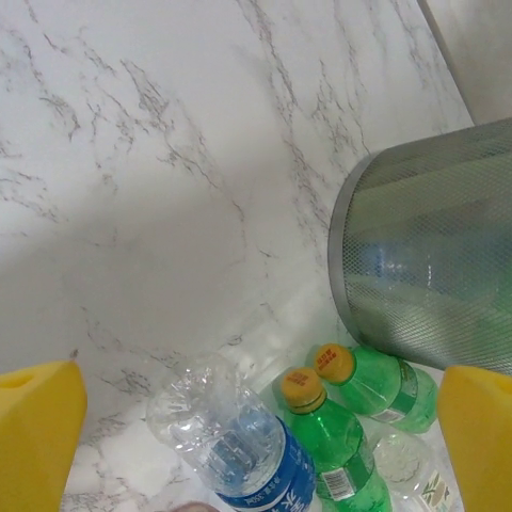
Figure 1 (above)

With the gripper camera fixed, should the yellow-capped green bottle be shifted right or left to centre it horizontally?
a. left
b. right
a.
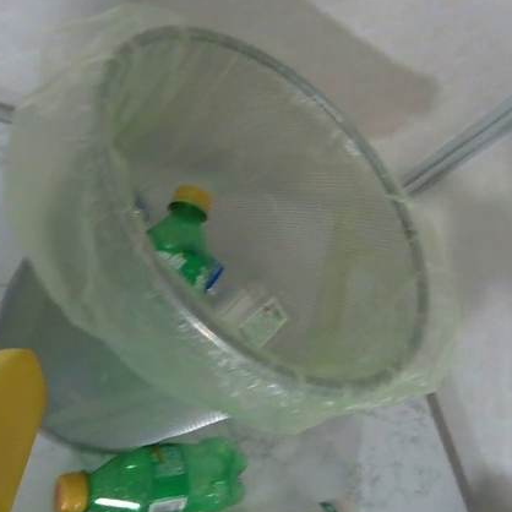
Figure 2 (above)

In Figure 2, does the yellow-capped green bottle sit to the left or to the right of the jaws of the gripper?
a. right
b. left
b.
